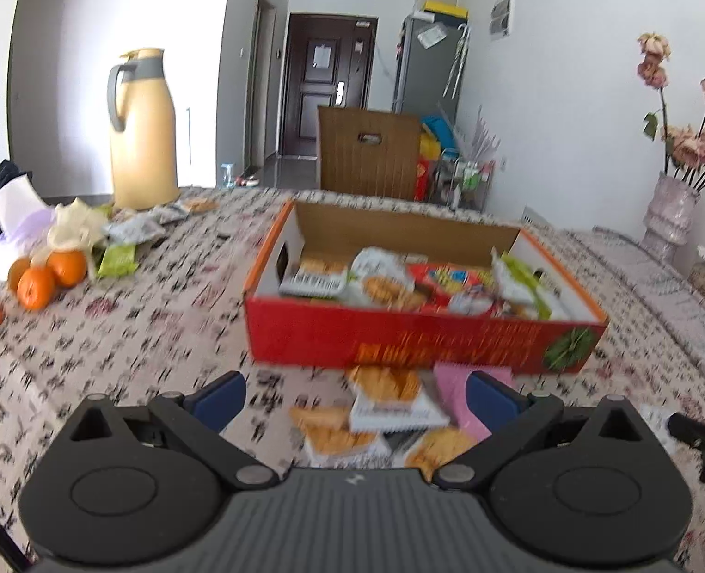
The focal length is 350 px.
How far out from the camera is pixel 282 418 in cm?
23.6

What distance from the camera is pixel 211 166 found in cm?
256.5

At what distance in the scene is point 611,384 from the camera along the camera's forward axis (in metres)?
0.287

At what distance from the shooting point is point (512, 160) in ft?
5.588

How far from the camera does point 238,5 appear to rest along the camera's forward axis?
2.083 m

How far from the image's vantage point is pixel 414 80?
8.607 ft

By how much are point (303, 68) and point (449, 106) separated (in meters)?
2.403

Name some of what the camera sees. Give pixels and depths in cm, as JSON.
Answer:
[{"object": "wooden chair", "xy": [366, 151], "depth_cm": 117.6}, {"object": "yellow thermos", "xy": [140, 129], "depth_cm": 48.5}, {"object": "pink packet", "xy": [456, 392], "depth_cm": 25.1}, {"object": "red cardboard box", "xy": [419, 339], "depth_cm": 26.3}]

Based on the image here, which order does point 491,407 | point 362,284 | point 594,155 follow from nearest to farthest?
point 491,407 → point 362,284 → point 594,155

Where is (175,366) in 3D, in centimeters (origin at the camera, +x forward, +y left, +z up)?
(26.3, 15.1, -6.8)

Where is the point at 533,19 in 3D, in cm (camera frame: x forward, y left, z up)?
(127.4, -99.0, 147.7)

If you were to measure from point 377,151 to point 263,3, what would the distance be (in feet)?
10.399

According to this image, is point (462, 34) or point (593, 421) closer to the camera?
point (593, 421)

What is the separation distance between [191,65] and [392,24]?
2924 mm

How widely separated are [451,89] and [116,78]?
2937mm

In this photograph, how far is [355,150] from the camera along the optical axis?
1.162 m

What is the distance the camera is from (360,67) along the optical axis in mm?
3994

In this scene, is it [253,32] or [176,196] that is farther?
[253,32]
